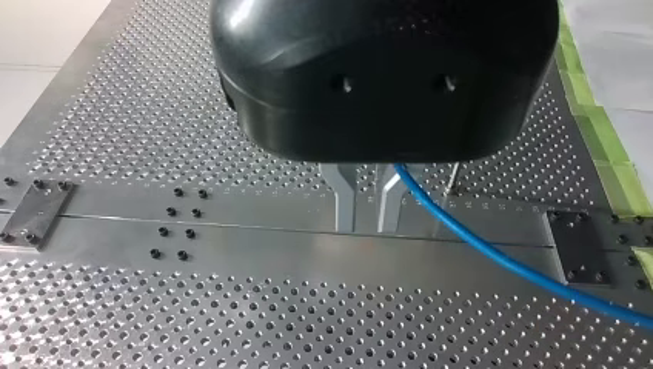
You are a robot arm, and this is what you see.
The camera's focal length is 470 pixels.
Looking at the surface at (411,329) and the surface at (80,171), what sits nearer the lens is the surface at (411,329).
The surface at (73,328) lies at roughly 46.2 cm from the camera.
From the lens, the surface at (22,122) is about 65.2 cm away.
